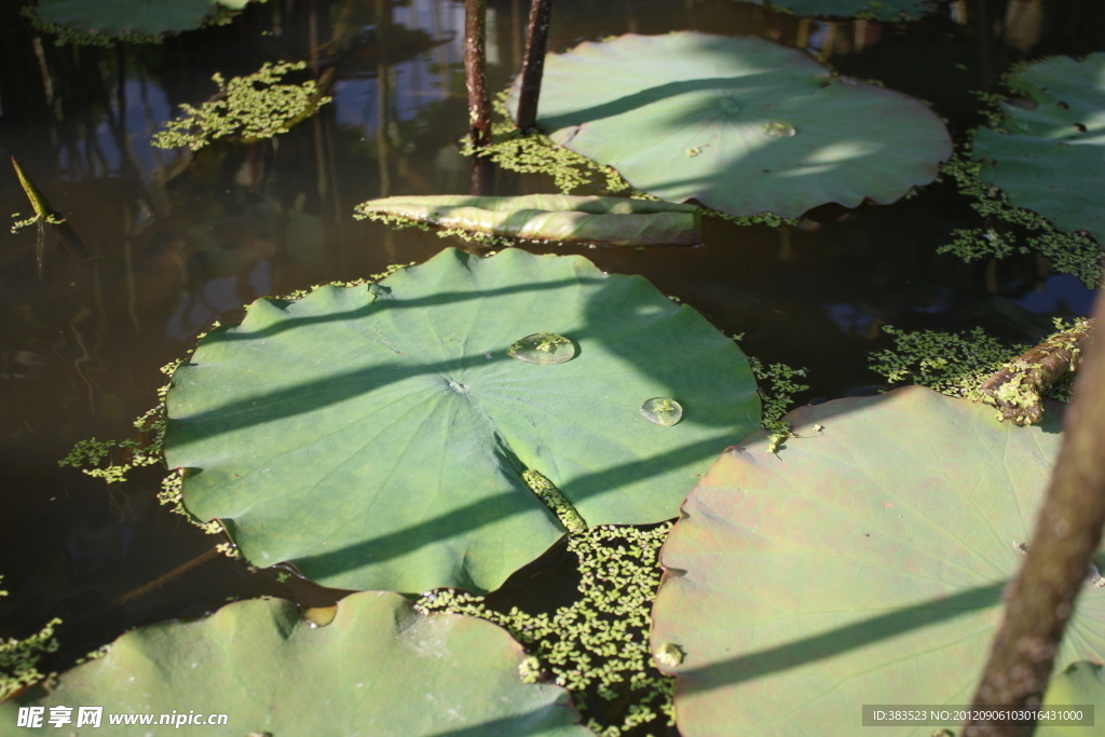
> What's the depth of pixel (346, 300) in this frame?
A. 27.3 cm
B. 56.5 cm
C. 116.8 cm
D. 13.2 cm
B
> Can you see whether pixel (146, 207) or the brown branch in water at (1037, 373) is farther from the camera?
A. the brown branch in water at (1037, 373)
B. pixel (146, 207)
B
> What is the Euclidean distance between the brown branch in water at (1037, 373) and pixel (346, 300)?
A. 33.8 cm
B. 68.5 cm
A
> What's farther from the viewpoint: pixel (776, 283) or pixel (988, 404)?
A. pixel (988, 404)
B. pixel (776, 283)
B
